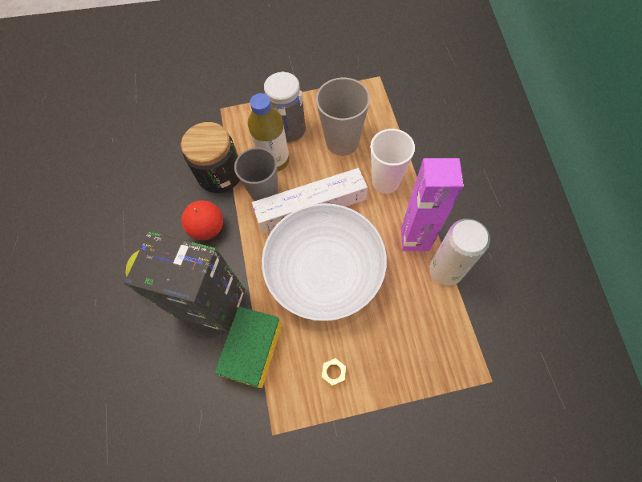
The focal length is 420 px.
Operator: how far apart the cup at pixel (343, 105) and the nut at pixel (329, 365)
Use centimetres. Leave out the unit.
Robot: 43.2
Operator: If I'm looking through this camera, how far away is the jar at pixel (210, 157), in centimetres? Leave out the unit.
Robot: 65.2
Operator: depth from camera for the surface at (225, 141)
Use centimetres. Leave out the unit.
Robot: 66.2
